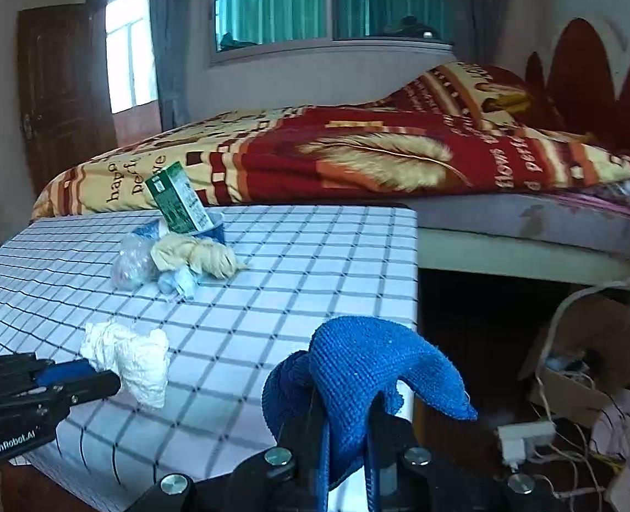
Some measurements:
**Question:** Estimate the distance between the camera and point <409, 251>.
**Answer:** 17.2 in

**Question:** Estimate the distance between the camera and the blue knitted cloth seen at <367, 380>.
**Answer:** 3.9 in

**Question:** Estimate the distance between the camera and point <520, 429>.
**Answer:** 21.1 in

